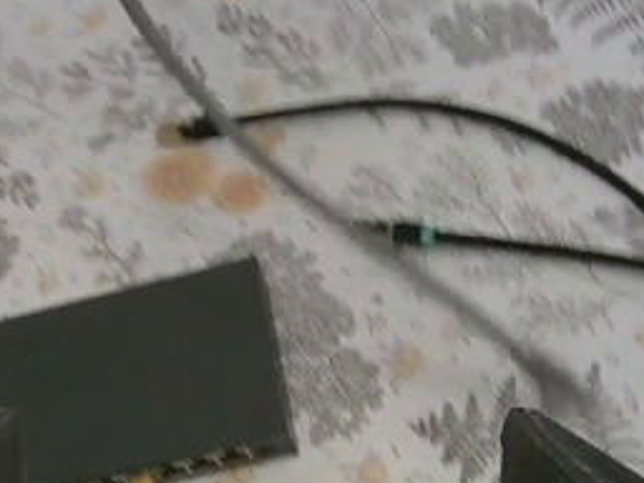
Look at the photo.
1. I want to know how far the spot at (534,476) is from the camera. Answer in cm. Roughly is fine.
13
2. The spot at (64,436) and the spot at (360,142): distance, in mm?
227
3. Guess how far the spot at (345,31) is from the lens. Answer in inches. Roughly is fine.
24
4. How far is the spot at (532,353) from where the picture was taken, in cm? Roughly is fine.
46
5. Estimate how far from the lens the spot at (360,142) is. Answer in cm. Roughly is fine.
55
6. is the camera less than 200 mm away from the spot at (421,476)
no
